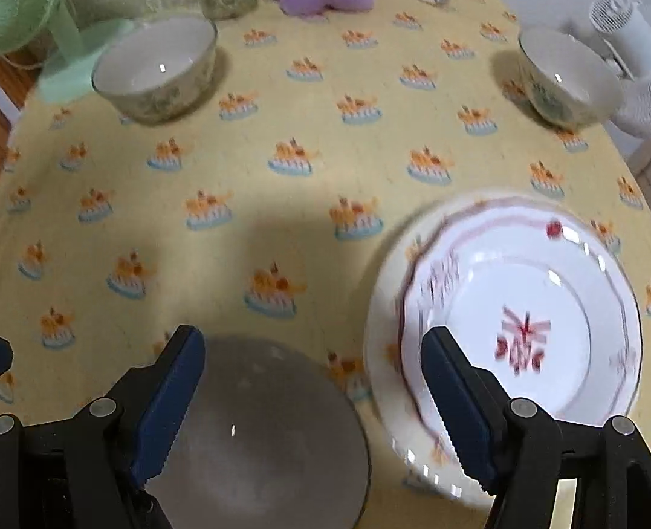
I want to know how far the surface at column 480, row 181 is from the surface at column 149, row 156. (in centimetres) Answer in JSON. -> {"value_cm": 30}
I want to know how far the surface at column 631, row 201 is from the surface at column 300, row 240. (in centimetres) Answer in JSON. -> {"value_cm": 34}
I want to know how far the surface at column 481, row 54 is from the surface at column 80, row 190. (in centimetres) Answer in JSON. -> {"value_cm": 46}
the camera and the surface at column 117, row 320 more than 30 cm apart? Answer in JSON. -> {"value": false}
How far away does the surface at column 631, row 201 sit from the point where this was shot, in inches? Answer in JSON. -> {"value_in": 11}
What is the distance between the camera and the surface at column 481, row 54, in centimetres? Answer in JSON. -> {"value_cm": 36}
